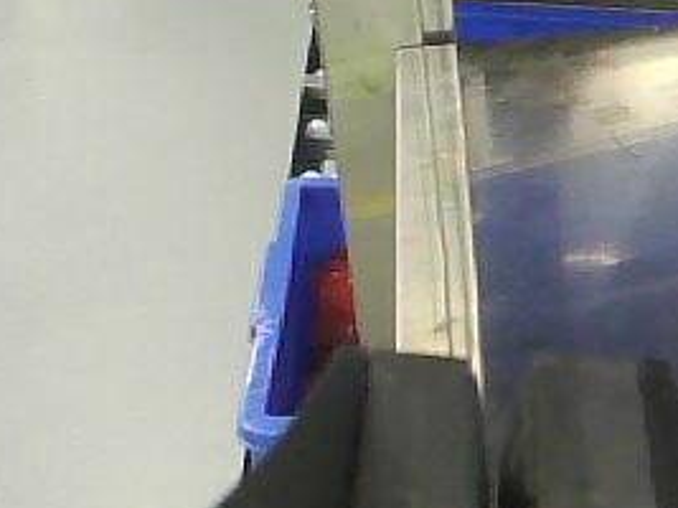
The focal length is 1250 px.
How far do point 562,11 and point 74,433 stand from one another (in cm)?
106.0

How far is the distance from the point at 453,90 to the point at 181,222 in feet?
4.730

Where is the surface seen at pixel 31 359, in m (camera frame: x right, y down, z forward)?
(-0.383, 0.131, 1.653)

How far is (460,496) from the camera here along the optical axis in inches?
3.70

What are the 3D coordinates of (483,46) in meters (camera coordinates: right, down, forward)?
(0.064, -0.092, 0.548)

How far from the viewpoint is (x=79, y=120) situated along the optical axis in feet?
7.502

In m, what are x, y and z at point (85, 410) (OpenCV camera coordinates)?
(-0.297, 0.183, 1.550)

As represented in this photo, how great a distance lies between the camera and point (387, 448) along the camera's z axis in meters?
0.100

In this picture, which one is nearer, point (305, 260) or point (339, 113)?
point (339, 113)

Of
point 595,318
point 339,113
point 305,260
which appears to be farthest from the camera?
point 305,260

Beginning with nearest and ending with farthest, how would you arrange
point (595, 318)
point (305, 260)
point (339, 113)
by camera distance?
point (595, 318), point (339, 113), point (305, 260)

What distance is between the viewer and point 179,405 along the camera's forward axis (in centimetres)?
153.7

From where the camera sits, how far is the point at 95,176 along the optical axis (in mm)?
2081

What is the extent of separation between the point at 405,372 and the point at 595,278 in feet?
0.931

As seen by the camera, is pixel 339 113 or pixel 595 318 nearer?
pixel 595 318

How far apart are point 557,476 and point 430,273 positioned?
297 millimetres

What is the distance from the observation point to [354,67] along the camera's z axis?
572 millimetres

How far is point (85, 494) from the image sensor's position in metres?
1.429

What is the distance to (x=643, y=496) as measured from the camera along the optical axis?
0.092 metres

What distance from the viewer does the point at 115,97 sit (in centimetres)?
236.4

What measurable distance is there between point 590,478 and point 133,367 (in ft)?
5.086

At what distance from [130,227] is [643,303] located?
5.244 ft
